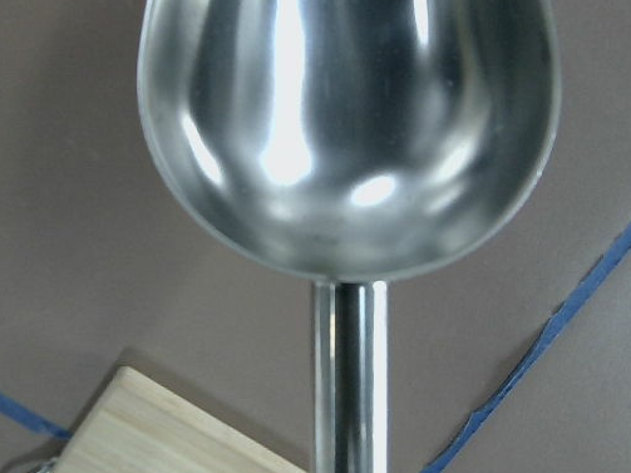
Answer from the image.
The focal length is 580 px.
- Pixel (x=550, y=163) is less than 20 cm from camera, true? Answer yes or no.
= No
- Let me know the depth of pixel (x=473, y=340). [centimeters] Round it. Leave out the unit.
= 32
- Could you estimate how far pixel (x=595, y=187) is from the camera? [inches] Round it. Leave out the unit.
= 12
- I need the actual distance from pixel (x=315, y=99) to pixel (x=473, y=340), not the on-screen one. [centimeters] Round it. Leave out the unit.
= 23
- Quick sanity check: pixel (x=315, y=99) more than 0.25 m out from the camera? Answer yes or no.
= No
